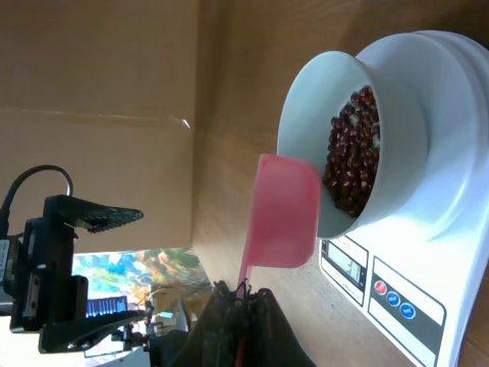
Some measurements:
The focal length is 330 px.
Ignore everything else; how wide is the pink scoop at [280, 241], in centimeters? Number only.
2.3
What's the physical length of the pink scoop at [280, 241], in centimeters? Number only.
3.9
